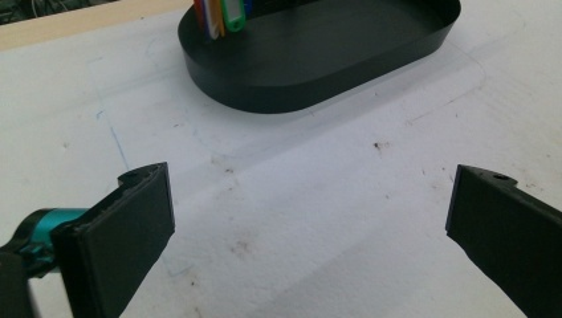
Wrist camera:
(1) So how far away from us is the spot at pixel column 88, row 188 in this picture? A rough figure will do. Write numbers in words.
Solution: Nineteen centimetres.
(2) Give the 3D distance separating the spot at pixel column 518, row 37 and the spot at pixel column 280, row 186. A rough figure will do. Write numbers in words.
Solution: Thirty-three centimetres.
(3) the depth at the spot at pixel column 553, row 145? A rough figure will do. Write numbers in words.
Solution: Twenty-four centimetres.
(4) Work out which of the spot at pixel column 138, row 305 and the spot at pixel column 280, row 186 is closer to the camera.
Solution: The spot at pixel column 138, row 305.
